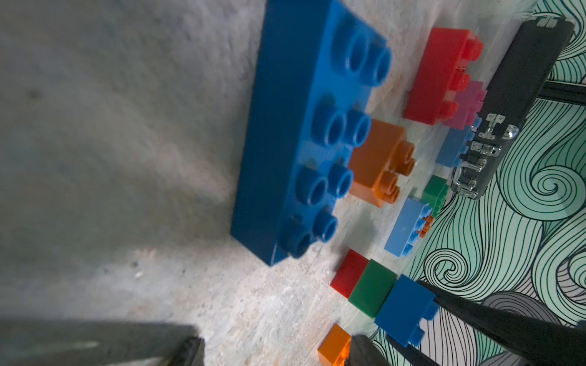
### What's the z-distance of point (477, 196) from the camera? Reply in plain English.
Point (477, 196) has a depth from the camera of 63.9 centimeters.

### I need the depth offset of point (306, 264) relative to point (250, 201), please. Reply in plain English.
Depth-wise, point (306, 264) exceeds point (250, 201) by 7.1 centimeters.

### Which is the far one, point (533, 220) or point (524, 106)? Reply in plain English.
Of point (533, 220) and point (524, 106), the one farther from the camera is point (533, 220).

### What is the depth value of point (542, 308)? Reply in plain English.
The camera sees point (542, 308) at a depth of 65.0 centimeters.

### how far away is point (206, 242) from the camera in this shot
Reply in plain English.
The camera is separated from point (206, 242) by 7.8 centimeters.

